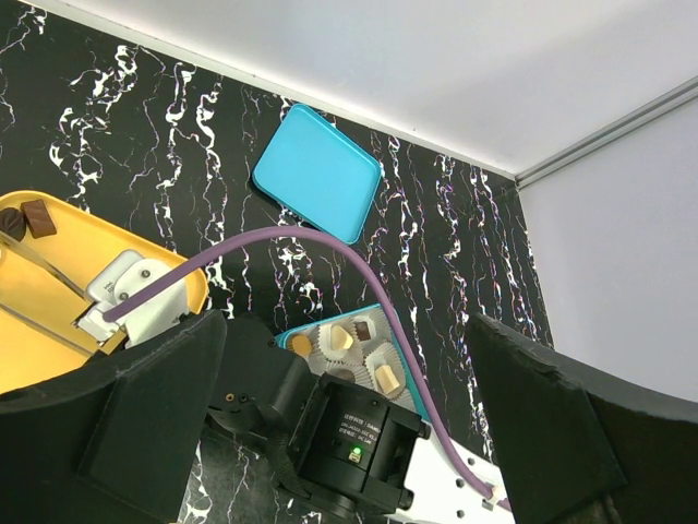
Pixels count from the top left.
The surface at (356, 76) lies at a distance from the surface at (612, 489) of about 71.4 cm.
Along the camera's viewing axis, the surface at (356, 76) is 69.3 cm out.
Checking the surface at (356, 359) against the surface at (19, 205), the one with less depth is the surface at (19, 205).
The depth of the surface at (304, 205) is 62.9 cm.
